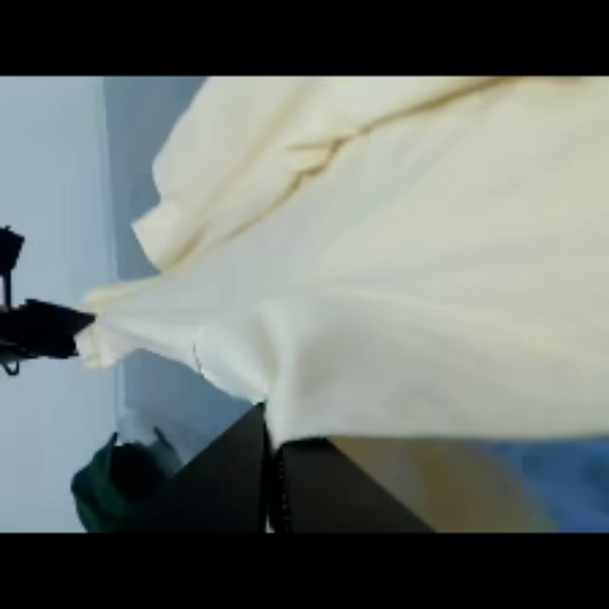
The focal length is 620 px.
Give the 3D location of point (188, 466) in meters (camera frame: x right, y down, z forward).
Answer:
(-0.015, 0.026, 0.126)

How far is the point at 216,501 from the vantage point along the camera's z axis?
11.0 centimetres

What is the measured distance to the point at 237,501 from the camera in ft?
0.36

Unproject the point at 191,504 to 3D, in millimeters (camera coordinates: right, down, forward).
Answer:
(-13, 29, 109)

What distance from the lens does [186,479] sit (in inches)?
4.70

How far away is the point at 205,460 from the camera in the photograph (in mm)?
128

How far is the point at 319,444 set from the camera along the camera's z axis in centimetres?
13.9

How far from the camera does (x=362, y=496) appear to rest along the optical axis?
0.372 ft

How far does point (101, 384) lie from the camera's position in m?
1.08

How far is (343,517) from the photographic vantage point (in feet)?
0.35

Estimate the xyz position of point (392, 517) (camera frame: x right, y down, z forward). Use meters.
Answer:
(0.022, 0.030, 0.106)

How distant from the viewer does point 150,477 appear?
2.986ft
